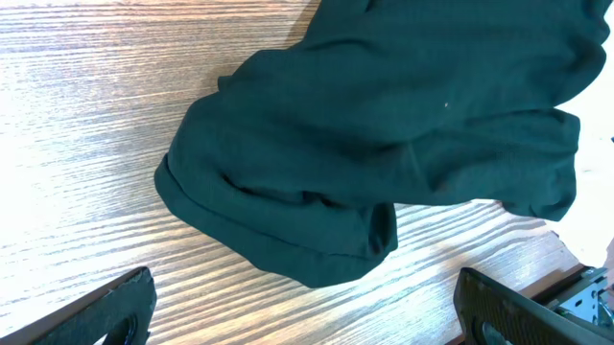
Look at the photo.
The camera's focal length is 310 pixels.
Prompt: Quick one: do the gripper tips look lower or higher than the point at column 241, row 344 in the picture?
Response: higher

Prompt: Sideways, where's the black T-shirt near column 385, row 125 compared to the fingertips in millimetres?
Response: 59 millimeters to the right

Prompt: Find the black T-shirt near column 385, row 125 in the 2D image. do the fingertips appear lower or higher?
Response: lower

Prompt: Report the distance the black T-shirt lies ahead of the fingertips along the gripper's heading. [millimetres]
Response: 156 millimeters

